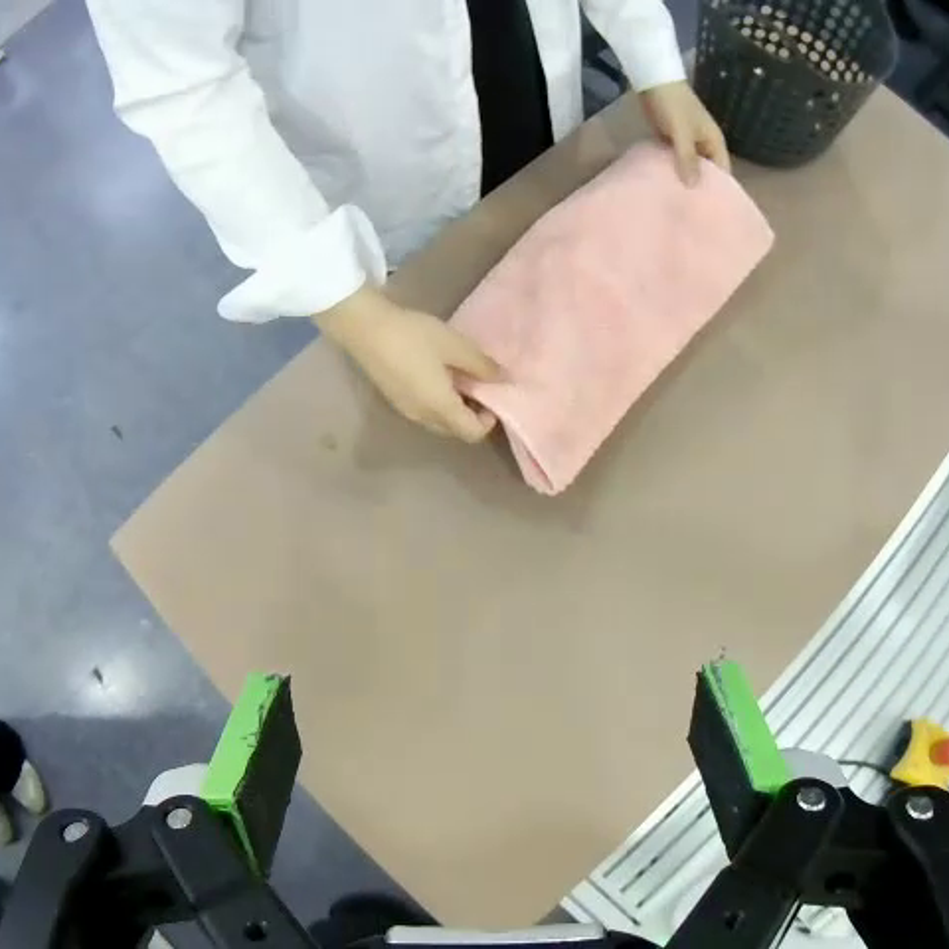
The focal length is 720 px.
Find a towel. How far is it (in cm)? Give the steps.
Pixel: (617, 305)
Endpoints: (522, 238), (669, 364)
Span in the image = sqrt((669 - 522)^2 + (364 - 238)^2) = 194 px
Physical span ≈ 19.6 cm
Depth = focal length * physical span / span in the image = 720 * 19.6 / 194 = 72.7 cm
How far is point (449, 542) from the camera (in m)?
0.706
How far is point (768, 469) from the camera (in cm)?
71.8
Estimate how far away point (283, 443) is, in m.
0.733
